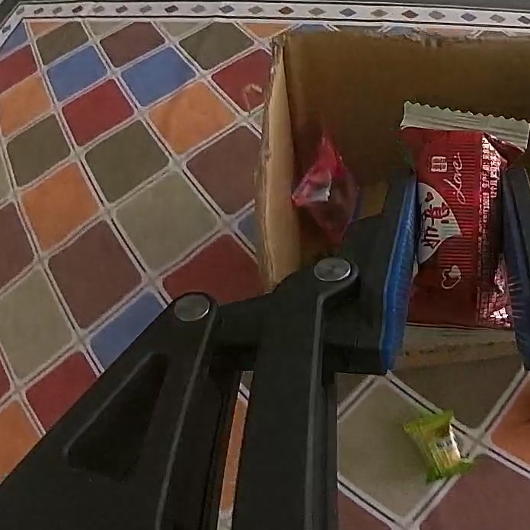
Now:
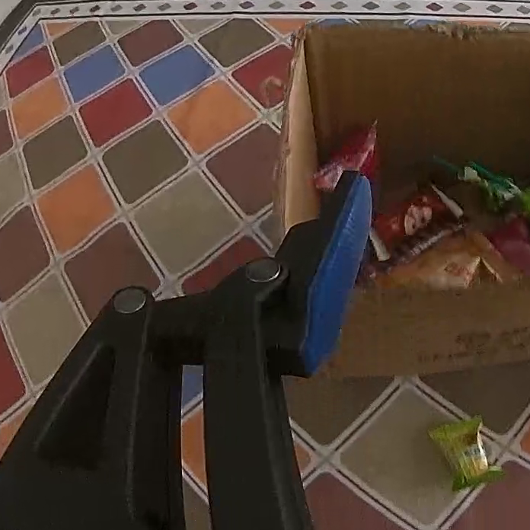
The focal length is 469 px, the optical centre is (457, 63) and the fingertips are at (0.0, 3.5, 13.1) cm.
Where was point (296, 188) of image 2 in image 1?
[276, 190]
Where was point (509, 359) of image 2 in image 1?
[479, 355]
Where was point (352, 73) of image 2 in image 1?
[329, 78]
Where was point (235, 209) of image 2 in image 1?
[215, 208]
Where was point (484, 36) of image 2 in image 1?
[457, 45]
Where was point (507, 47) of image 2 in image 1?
[479, 55]
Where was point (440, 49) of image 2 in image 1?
[413, 57]
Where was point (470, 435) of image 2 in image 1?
[442, 428]
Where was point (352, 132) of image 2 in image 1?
[327, 135]
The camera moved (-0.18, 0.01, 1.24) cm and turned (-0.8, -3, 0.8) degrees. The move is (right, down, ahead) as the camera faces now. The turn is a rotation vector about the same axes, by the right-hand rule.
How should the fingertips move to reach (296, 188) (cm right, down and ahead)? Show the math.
In image 1: (276, 190)
Lens distortion: too large to triangulate
Depth ≈ 18.4 cm
Right of the camera ≈ -6.8 cm
Down from the camera ≈ 5.3 cm
From the fingertips = (right, down, depth) − fingertips = (-6.8, 5.3, 18.4) − (0.0, 3.5, 13.1) = (-6.8, 1.8, 5.3) cm
Between the fingers? no
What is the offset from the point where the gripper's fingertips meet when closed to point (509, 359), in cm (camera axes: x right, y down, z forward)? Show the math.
In image 1: (479, 355)
Lens distortion: too large to triangulate
Depth ≈ 23.0 cm
Right of the camera ≈ 3.0 cm
Down from the camera ≈ 17.0 cm
From the fingertips = (right, down, depth) − fingertips = (3.0, 17.0, 23.0) − (0.0, 3.5, 13.1) = (3.0, 13.5, 9.9) cm
Between the fingers? no
